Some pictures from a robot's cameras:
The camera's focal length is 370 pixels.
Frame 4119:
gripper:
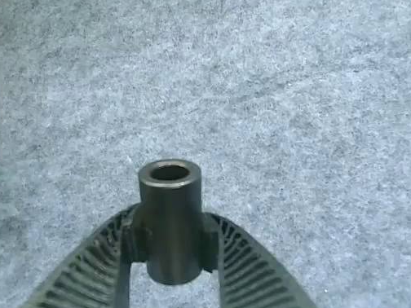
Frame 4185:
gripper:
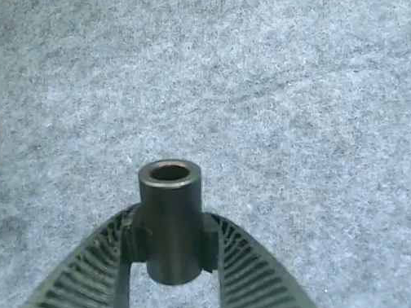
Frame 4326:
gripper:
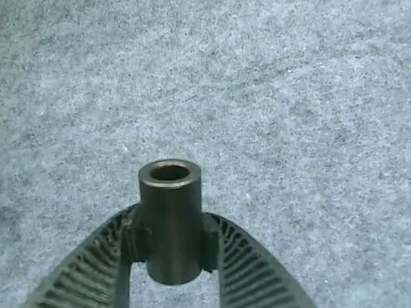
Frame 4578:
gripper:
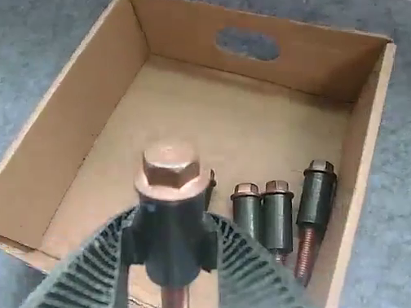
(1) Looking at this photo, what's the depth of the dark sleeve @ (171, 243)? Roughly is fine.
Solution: 108 mm or so.
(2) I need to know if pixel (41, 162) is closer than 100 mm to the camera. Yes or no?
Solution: No
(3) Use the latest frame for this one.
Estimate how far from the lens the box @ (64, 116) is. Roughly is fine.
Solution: Somewhere near 247 mm.
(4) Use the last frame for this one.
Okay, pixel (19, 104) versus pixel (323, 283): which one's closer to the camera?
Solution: Pretty sure it's pixel (323, 283).
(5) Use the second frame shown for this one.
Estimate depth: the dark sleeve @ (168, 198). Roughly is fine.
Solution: The dark sleeve @ (168, 198) sits about 102 mm away.
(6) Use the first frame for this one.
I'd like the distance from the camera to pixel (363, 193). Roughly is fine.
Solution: That's 165 mm.
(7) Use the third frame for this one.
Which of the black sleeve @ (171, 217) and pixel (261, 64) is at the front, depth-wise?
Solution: The black sleeve @ (171, 217) is in front.
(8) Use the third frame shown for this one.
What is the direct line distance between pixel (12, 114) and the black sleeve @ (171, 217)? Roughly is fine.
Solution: I'd say 132 mm.
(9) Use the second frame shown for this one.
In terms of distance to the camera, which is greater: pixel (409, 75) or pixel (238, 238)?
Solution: Pixel (409, 75) is further away.
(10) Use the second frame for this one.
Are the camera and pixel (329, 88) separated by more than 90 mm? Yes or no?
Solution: Yes
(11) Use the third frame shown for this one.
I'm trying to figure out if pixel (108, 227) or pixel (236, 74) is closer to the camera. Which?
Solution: Pixel (108, 227).
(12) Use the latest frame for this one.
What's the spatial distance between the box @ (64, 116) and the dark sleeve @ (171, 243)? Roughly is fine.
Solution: roughly 170 mm
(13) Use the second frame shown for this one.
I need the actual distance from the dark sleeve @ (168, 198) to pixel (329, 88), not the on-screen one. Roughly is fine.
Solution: approx 116 mm
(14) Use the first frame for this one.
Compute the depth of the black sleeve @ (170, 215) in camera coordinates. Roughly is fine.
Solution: About 104 mm.
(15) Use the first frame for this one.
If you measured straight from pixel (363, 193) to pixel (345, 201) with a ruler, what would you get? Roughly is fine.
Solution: Close to 9 mm.
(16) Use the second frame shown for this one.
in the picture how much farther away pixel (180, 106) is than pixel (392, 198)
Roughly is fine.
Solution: Roughly 26 mm.
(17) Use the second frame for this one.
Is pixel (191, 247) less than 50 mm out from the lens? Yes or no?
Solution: No
